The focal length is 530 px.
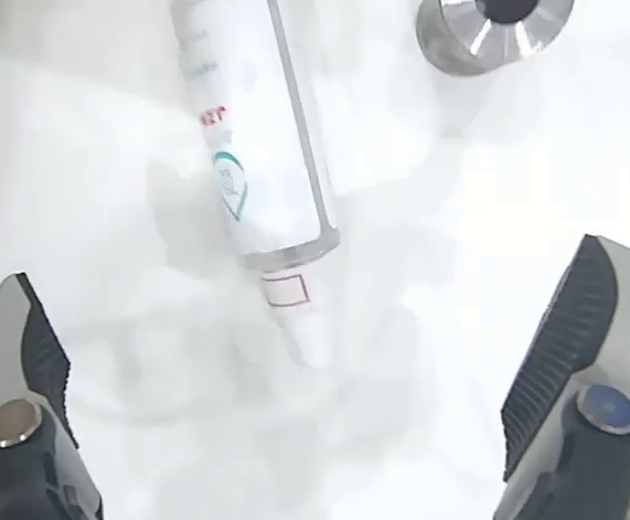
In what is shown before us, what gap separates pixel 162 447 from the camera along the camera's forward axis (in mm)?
251

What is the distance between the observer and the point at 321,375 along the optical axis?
24.0 centimetres

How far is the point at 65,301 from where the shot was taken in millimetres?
238

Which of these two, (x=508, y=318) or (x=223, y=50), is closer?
(x=223, y=50)

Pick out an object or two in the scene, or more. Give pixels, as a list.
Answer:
- white plastic tube (255, 123)

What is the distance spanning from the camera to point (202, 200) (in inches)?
8.88

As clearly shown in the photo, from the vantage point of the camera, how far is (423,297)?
9.12 inches

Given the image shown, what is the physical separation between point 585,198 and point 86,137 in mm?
208

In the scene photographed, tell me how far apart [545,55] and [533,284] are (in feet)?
0.306

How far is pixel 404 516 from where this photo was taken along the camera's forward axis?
0.254 meters

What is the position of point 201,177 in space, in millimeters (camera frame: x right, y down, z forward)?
(-51, -31, 223)

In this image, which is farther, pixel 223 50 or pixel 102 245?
pixel 102 245

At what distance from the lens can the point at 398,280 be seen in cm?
23.1

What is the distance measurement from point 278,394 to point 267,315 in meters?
0.036

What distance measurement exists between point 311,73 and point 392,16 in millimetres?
39

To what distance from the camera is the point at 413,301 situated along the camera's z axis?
0.762 ft

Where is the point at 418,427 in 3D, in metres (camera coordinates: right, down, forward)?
(0.042, 0.078, 0.244)
